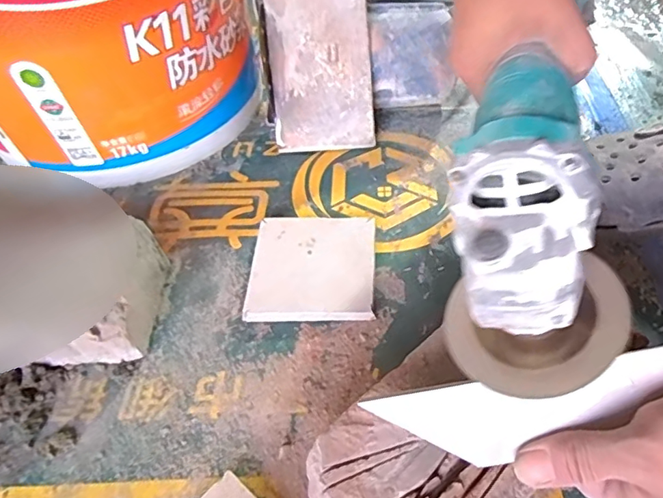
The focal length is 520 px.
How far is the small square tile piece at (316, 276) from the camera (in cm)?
42.1
